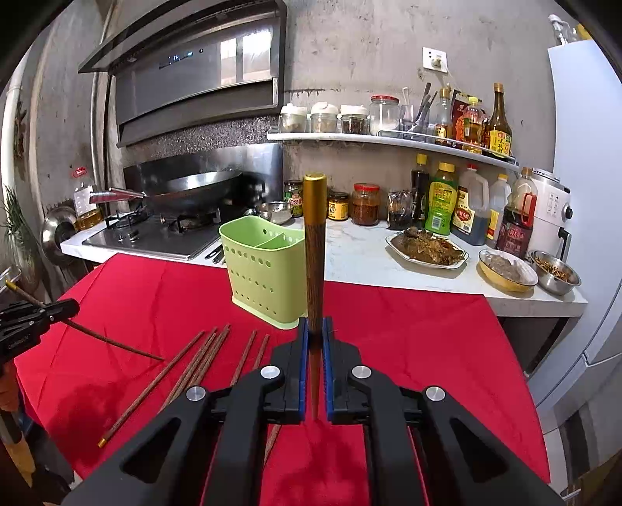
**Question:** Hey, which is nearer the camera, the spot at pixel 181,352 or the spot at pixel 233,274?
**Answer:** The spot at pixel 181,352.

**Question:** What is the depth value of the spot at pixel 489,219?
**Answer:** 62.3 cm.

**Question:** Does the spot at pixel 147,420 or the spot at pixel 137,278 sit farther from the camera?
**Answer:** The spot at pixel 137,278.

**Question:** How far does the camera sit from the spot at pixel 264,86?
**Answer:** 63.9 cm.

**Question:** Depth estimate for the spot at pixel 516,297, please.
**Answer:** 41.0 cm.

